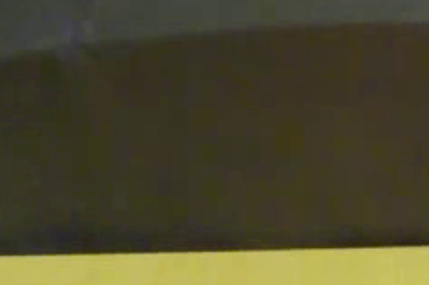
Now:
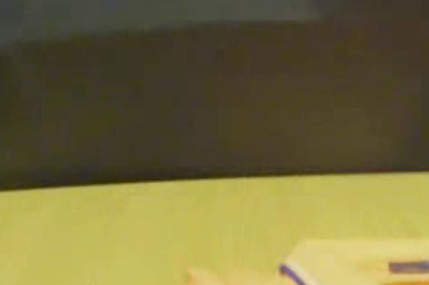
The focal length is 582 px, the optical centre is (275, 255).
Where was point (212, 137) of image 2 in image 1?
[369, 188]
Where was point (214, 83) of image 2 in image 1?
[376, 109]
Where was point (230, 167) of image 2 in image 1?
[391, 229]
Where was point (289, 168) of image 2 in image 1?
out of view
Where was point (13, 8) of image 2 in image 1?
out of view
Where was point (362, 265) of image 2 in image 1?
out of view
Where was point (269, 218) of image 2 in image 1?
out of view
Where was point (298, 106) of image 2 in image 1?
out of view
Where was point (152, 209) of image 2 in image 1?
out of view
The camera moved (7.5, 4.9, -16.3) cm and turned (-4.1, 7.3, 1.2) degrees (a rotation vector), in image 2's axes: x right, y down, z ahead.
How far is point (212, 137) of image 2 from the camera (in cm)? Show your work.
Same point in image 1: (369, 188)
Lens distortion: too large to triangulate
Depth by eye ≈ 56.4 cm
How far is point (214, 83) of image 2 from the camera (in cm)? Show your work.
Same point in image 1: (376, 109)
Lens distortion: too large to triangulate
Depth by eye ≈ 52.8 cm
